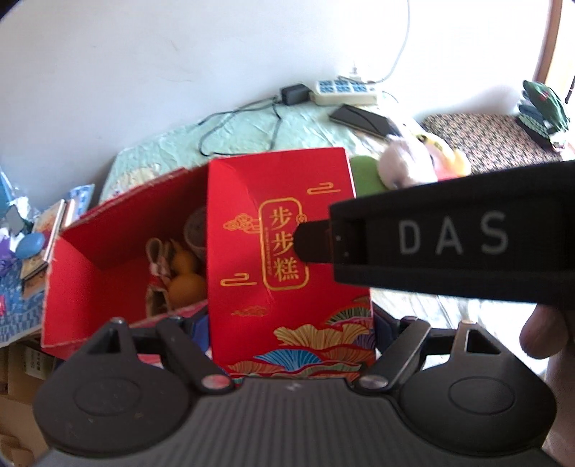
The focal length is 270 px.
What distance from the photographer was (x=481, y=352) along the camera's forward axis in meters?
0.072

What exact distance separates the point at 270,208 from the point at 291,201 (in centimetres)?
1.2

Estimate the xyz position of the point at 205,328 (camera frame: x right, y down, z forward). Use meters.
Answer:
(-0.043, 0.043, 0.118)

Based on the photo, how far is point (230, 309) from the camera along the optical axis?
122 mm

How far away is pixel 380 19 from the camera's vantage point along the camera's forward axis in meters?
0.546

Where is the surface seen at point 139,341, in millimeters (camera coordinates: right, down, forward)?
(-59, 39, 84)

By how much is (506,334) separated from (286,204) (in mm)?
405

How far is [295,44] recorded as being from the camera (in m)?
0.583

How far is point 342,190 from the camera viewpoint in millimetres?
140

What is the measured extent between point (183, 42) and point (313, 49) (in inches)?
13.64

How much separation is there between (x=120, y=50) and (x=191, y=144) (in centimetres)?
33.8

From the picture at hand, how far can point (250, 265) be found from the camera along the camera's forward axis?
0.129m

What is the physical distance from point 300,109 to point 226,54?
0.252 m

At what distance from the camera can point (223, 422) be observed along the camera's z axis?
44 millimetres

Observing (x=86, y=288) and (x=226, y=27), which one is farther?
(x=226, y=27)

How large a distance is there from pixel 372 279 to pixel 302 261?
2.46 inches

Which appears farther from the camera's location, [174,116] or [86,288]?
[174,116]

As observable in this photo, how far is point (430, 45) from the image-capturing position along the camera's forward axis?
608 millimetres

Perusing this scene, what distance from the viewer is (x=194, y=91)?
2.002 feet

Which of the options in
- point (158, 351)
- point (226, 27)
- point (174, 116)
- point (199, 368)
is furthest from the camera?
point (174, 116)

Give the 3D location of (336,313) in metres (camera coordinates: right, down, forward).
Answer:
(0.018, 0.035, 0.121)

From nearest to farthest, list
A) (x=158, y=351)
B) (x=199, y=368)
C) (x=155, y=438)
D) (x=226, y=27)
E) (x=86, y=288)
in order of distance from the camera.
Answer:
(x=155, y=438)
(x=199, y=368)
(x=158, y=351)
(x=86, y=288)
(x=226, y=27)
